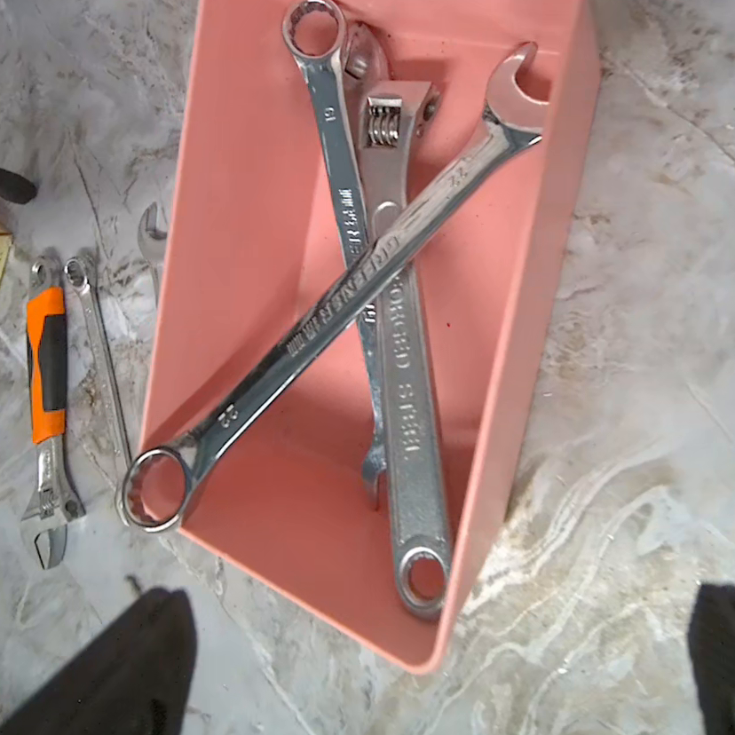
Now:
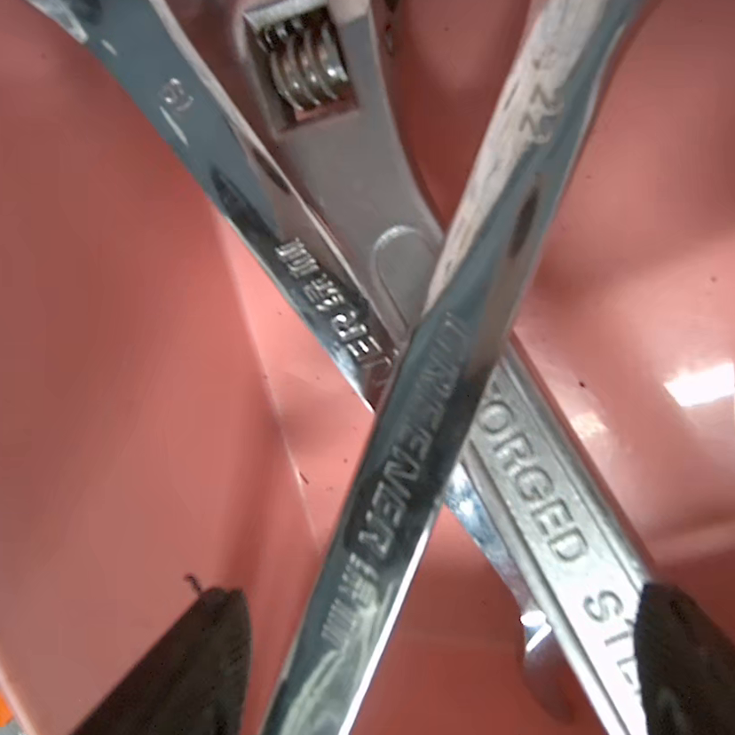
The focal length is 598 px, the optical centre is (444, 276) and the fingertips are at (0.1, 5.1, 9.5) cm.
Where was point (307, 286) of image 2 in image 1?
[345, 211]
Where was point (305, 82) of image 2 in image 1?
[380, 132]
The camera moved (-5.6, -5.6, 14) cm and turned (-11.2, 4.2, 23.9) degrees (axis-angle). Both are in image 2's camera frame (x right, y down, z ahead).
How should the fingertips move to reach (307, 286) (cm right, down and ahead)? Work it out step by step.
In image 1: (345, 211)
Lens distortion: small, but non-square pixels can throw off triangulation
Depth ≈ 11.9 cm
Right of the camera = (x - centre x) * depth / focal length = (307 - 444) * 11.9 / 598 = -2.7 cm
Down from the camera = (y - centre y) * depth / focal length = (286 - 276) * 11.9 / 598 = 0.2 cm
From the fingertips = (right, down, depth) - fingertips = (-2.7, 0.2, 11.9) - (0.1, 5.1, 9.5) = (-2.8, -4.9, 2.4) cm
Between the fingers? no
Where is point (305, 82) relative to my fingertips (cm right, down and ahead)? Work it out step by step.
In image 1: (380, 132)
Lens distortion: small, but non-square pixels can throw off triangulation
Depth ≈ 11.6 cm
Right of the camera ≈ -2.7 cm
Down from the camera ≈ -3.5 cm
From the fingertips = (right, down, depth) - fingertips = (-2.7, -3.5, 11.6) - (0.1, 5.1, 9.5) = (-2.8, -8.6, 2.1) cm
Between the fingers? no
